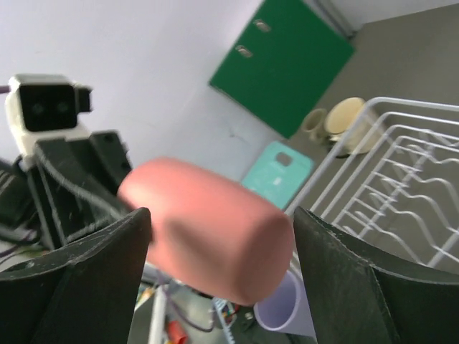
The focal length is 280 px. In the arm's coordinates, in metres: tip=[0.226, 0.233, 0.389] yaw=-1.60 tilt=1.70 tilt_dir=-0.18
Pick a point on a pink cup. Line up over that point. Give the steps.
Pink cup: pixel (224, 240)
Going straight down, the gripper lands at: (222, 212)
Offset right in the picture ≈ 0.001 m
Offset up in the picture ≈ -0.018 m
Picture right, in the arm's axes = (cos(yaw), sin(yaw)) = (cos(-1.60), sin(-1.60)) = (-0.029, -1.000)
Picture up, in the arm's axes = (-sin(yaw), cos(yaw)) = (1.000, -0.029)
Move = offset right × picture right + offset up × picture up = 0.001 × (-0.029, -1.000) + (-0.018) × (1.000, -0.029) = (-0.018, 0.000) m
Target = tip + move = (0.226, 0.233) + (-0.018, 0.000) = (0.208, 0.233) m
Distance to move = √((-0.018)² + 0.000²) = 0.018 m
Lined up before moving (within 0.02 m)? 0.018 < 0.02, so yes
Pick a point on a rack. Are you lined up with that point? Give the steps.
Rack: pixel (391, 196)
Going straight down, the gripper lands at: (222, 212)
Offset right in the picture ≈ 0.028 m
Offset up in the picture ≈ 0.240 m
Picture right, in the arm's axes = (cos(yaw), sin(yaw)) = (cos(-1.60), sin(-1.60)) = (-0.029, -1.000)
Picture up, in the arm's axes = (-sin(yaw), cos(yaw)) = (1.000, -0.029)
Move = offset right × picture right + offset up × picture up = 0.028 × (-0.029, -1.000) + 0.240 × (1.000, -0.029) = (0.239, -0.035) m
Target = tip + move = (0.226, 0.233) + (0.239, -0.035) = (0.465, 0.198) m
Distance to move = √(0.239² + (-0.035)²) = 0.242 m
Lined up (within 0.02 m)? 0.242 ≥ 0.02, so no
